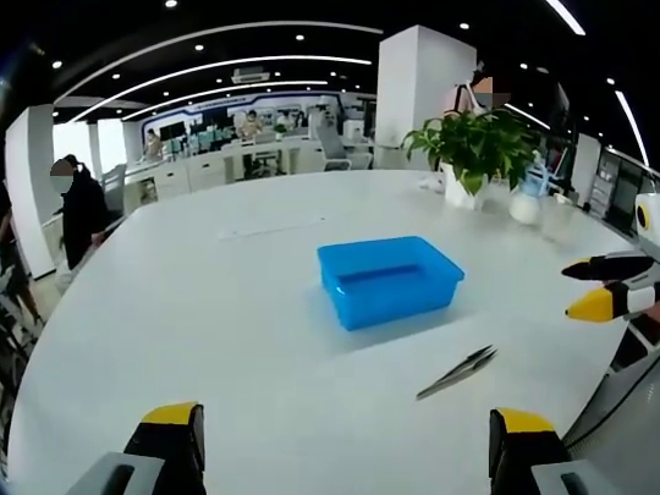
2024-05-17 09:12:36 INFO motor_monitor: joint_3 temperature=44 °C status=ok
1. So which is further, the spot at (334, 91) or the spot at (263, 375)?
The spot at (334, 91).
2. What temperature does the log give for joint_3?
The log gives a temperature of 44 °C for joint_3.
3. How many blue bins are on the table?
Just one
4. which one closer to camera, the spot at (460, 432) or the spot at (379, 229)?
The spot at (460, 432).
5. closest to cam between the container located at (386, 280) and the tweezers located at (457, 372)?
The tweezers.
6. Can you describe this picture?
A robot's black and yellow grippers are at a white table with a few items on it, including a leafy potted plant, in an office with people and desks in the background.
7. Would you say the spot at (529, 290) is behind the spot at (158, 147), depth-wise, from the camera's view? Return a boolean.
False
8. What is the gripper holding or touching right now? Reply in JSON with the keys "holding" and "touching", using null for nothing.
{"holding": null, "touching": null}
